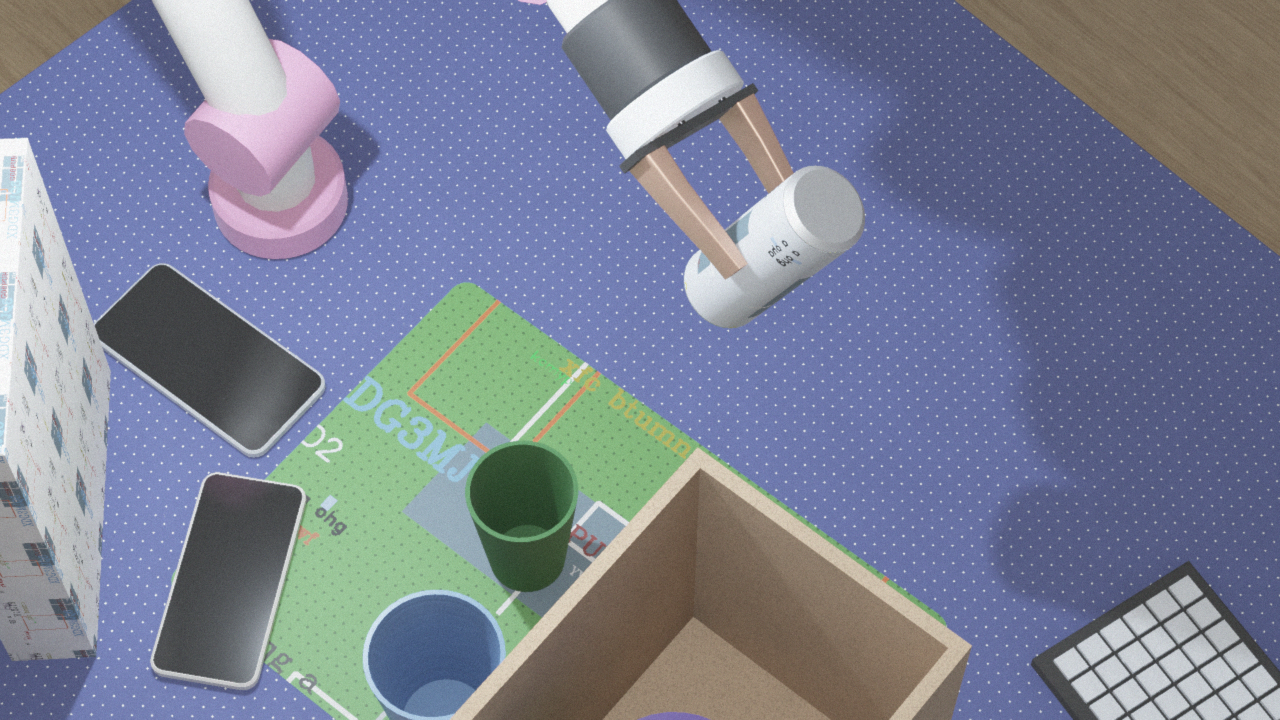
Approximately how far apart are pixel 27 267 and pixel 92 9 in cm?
165.4

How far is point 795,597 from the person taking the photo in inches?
63.17

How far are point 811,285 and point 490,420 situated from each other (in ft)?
0.82

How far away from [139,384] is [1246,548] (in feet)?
2.51

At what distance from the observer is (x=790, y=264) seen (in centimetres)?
151.1

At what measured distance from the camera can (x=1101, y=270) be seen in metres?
1.88

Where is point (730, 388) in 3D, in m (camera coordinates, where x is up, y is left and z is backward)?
(-0.020, -0.063, -1.837)

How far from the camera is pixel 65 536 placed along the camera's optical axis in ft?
5.42

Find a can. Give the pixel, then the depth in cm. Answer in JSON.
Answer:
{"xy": [778, 246], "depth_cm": 150.4}

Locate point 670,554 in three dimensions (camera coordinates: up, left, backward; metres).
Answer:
(-0.119, -0.019, -1.617)

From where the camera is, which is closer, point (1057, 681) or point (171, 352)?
point (1057, 681)

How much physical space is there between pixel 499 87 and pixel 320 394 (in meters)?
0.29

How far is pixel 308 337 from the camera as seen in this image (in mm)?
1857

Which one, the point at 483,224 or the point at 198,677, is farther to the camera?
the point at 483,224

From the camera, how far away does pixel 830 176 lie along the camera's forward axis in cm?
150.6

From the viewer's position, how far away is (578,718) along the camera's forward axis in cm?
166.4

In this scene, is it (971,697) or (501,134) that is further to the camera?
(501,134)

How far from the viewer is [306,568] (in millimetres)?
1769
